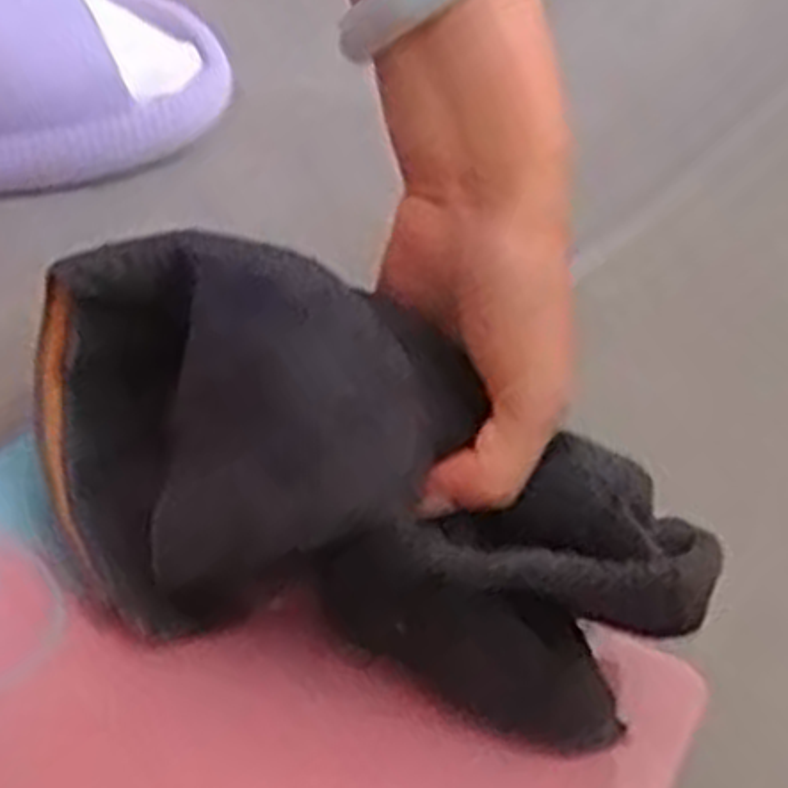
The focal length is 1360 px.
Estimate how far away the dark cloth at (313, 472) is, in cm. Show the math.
Endpoints: (37, 386), (720, 575)
True size ≈ 22.3 cm
Size in pixels = √((720 - 37)² + (575 - 386)²) = 709 px
Depth = focal length × true size / size in pixels = 1360 × 22.3 / 709 = 42.8 cm
